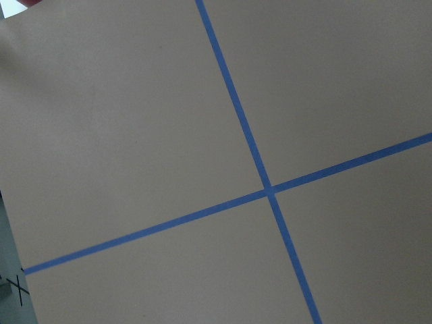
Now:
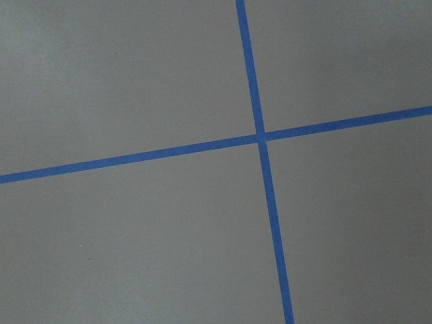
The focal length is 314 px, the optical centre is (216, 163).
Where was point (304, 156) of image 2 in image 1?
[310, 202]
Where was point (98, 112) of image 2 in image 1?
[131, 192]
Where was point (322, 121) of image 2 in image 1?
[320, 168]
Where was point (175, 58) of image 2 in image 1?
[185, 137]
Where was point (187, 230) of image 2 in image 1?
[220, 281]
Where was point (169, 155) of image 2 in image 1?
[194, 219]
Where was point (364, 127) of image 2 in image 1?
[359, 167]
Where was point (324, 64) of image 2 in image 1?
[312, 118]
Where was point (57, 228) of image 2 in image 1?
[113, 294]
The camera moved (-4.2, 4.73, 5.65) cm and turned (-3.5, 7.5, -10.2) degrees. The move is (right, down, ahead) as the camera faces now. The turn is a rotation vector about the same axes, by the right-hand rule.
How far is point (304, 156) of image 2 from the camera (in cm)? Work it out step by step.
In image 1: (310, 202)
Lens distortion: small
Corrected for the turn = (310, 202) rotated by (3.5, -7.5, 10.2) degrees = (260, 194)
Shift in x = 260 - 304 = -44 px
Pixels from centre = 260 - 216 = 44 px
Depth = (focal length · move right - pixels from centre · move ahead) / shift = (314 · (-4.2) - 44 · 5.65) / (-44) = (-1318.8 - 248.6) / (-44) = -1567.4 / (-44) = 35.6 cm
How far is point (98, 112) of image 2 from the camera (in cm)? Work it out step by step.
In image 1: (131, 192)
Lens distortion: small
Corrected for the turn = (131, 192) rotated by (3.5, -7.5, 10.2) degrees = (83, 154)
Shift in y = 154 - 112 = 42 px
Pixels from centre = 154 - 163 = -9 px
Depth = (focal length · move down - pixels from centre · move ahead) / shift = (314 · 4.73 - (-9) · 5.65) / 42 = (1485.22 - (-50.85)) / 42 = 1536.07 / 42 = 36.6 cm
